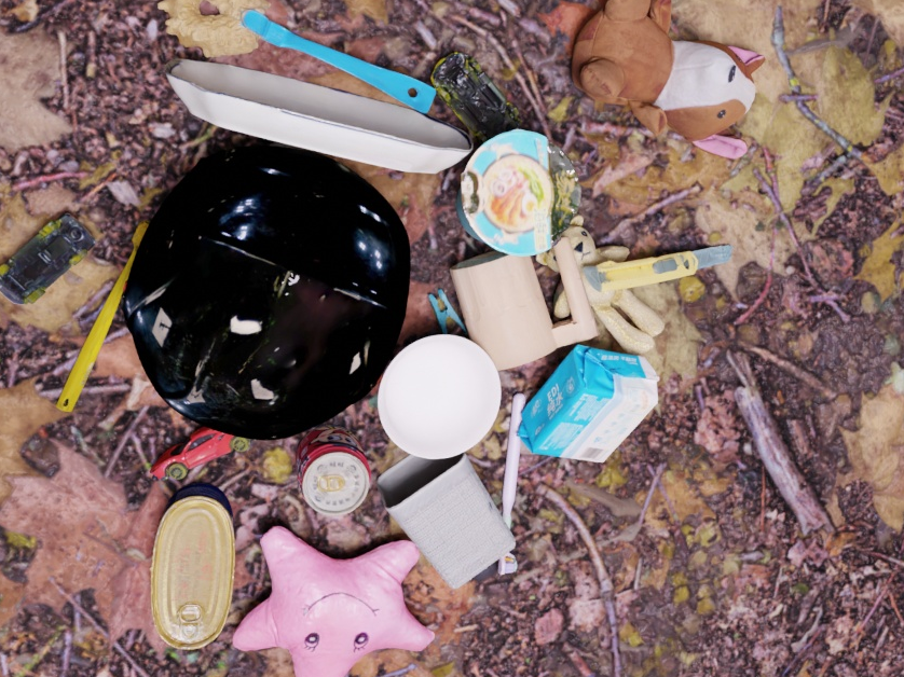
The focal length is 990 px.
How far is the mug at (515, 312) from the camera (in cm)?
96.0
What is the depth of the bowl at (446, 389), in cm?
94.2
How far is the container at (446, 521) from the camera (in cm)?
97.5
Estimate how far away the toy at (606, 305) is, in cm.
99.5
